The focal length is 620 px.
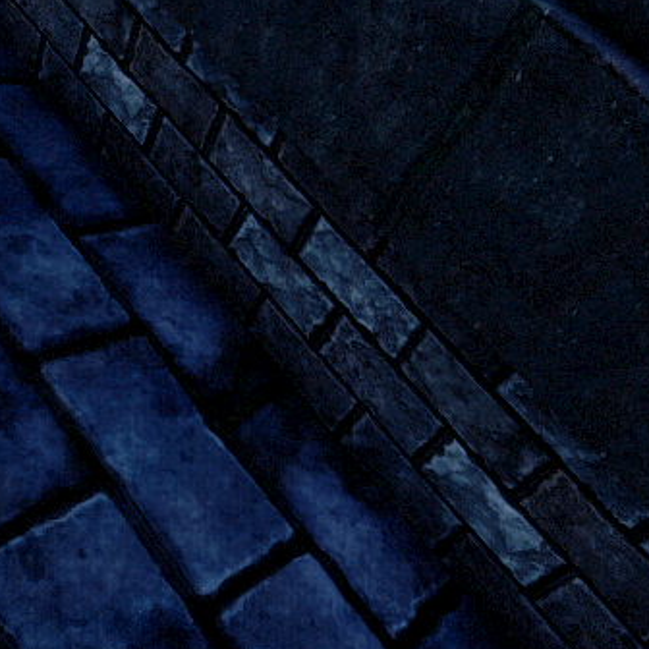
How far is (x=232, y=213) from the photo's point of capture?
1618 millimetres

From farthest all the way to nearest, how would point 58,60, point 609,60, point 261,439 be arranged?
point 58,60
point 261,439
point 609,60

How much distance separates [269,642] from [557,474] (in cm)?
64

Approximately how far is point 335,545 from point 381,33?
1088mm

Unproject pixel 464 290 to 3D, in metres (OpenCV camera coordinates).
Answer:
(0.29, -0.07, 1.24)

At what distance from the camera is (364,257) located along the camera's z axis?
1388mm

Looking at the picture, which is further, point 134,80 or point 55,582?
point 134,80

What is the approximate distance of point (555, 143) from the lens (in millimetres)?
1046

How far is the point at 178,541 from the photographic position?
1.23 metres

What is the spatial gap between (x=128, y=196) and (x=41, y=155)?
0.25m

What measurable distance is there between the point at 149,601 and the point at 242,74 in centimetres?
113

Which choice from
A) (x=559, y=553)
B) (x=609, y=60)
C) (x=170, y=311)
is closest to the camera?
(x=609, y=60)

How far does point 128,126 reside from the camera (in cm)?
179

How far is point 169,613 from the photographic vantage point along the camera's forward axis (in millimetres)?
1141

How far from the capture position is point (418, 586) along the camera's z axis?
4.67ft

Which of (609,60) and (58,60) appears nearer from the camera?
(609,60)

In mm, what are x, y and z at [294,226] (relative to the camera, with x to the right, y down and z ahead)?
(-69, -239, 1495)

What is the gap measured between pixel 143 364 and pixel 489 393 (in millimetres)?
788

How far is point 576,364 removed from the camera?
44.6 inches

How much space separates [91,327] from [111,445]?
31 centimetres

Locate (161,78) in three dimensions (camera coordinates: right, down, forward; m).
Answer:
(-0.43, -0.66, 1.65)

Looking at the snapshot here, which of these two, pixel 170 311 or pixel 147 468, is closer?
pixel 147 468

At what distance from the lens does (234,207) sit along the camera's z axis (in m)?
1.61
